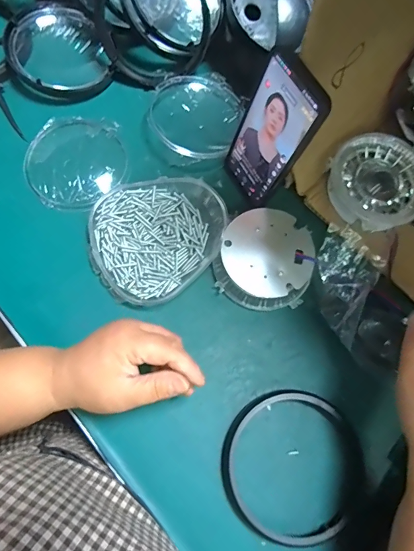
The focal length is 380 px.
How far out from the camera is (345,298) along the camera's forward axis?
0.396m

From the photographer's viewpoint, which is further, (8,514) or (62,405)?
(62,405)

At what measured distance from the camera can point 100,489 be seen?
33.1 cm

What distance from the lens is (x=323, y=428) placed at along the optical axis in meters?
0.389

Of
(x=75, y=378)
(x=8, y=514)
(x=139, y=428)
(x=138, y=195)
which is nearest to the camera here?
(x=8, y=514)

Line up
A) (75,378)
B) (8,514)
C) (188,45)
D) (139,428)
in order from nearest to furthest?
(8,514) → (75,378) → (139,428) → (188,45)

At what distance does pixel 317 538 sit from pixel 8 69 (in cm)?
62.8

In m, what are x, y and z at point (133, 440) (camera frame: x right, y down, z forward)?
(-0.073, 0.165, 0.376)

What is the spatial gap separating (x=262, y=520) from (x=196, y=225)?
30.6 centimetres

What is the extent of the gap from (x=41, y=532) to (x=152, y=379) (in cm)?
12.3

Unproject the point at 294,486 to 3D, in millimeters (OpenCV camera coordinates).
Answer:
(86, 208, 370)

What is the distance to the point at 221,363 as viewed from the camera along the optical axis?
15.83 inches

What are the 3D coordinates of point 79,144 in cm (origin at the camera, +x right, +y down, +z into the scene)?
(-15.9, -16.3, 46.9)

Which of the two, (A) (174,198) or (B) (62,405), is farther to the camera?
(A) (174,198)

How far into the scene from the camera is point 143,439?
37.7 centimetres

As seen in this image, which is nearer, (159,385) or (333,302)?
(159,385)

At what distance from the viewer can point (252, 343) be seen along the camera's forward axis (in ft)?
1.346

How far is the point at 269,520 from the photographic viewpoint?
0.358 metres

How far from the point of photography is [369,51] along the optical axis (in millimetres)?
373

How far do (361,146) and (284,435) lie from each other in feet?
1.090

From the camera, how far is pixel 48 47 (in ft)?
1.663

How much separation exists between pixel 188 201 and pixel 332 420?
0.929ft

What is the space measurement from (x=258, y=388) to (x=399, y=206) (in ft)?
0.842
